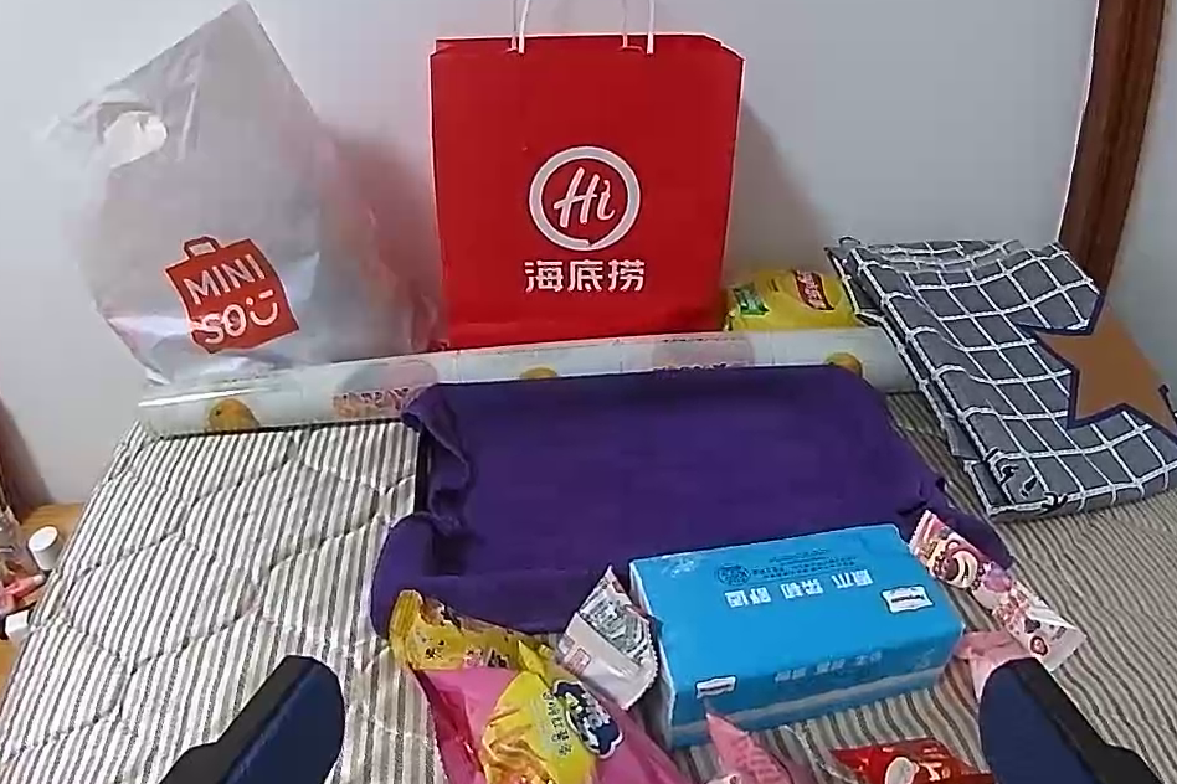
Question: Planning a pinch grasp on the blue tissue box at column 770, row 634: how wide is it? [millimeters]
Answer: 95 millimeters.

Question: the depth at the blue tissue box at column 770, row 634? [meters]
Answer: 0.349 meters.

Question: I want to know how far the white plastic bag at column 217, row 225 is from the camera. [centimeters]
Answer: 46.3 centimeters.

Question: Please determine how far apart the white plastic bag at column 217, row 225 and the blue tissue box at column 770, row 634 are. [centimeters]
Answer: 45.8 centimeters.

